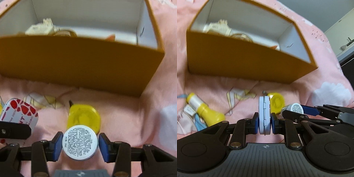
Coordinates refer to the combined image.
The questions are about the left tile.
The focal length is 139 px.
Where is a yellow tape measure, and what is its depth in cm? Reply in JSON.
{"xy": [83, 116], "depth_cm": 20.3}
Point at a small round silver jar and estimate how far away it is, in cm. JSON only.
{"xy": [80, 143], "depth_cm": 12.7}
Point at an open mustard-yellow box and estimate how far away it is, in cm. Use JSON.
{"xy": [72, 62], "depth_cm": 18.8}
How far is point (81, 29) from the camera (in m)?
0.319
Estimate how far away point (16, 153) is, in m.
0.073
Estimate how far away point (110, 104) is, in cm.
22.1
